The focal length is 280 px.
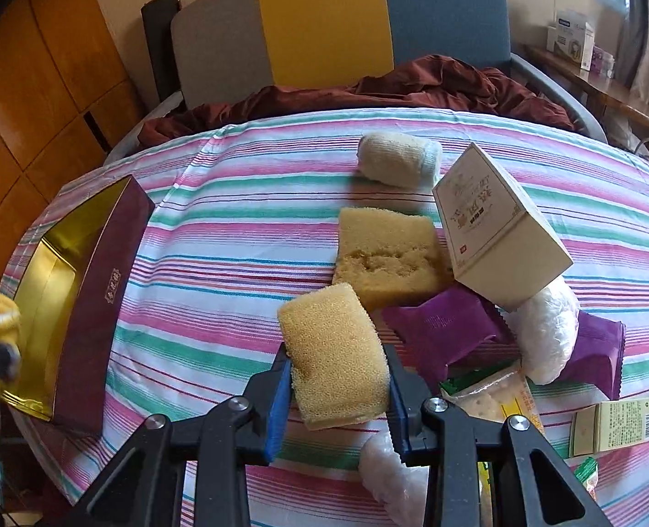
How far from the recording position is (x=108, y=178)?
17.03 inches

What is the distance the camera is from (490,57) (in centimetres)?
55.8

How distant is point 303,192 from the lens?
9.99 inches

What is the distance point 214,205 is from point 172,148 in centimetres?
24.1

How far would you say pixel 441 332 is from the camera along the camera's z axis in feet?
0.430

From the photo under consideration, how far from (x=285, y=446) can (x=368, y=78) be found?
600 millimetres

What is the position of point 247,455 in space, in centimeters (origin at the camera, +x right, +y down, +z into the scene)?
(-2.1, 5.1, 6.0)

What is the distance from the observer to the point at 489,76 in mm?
423

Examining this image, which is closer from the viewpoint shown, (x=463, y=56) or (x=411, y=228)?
(x=411, y=228)

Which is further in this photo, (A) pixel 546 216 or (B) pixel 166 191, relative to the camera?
(B) pixel 166 191

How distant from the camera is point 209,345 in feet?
0.586

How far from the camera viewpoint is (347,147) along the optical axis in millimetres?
289

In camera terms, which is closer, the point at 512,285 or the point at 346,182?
the point at 512,285

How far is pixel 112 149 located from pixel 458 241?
0.920 metres

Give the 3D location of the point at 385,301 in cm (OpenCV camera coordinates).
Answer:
(3.5, 2.1, 15.6)

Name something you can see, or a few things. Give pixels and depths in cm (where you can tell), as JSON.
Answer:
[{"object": "rolled white sock", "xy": [395, 159], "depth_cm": 21.3}, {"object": "cracker pack", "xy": [497, 400], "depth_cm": 11.1}, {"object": "yellow sponge", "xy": [337, 360], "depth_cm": 9.7}, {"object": "headboard", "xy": [328, 21]}, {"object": "small green-labelled box", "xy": [616, 425]}, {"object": "striped bedspread", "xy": [227, 213], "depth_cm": 25.7}]

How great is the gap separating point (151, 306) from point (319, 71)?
32.25 inches

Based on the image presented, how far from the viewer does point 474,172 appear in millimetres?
149
